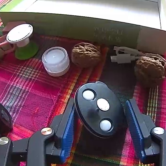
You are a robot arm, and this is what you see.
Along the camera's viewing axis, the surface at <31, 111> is 13 cm out.
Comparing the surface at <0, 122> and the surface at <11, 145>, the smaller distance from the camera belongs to the surface at <11, 145>.
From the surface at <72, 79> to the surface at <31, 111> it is 5 cm.
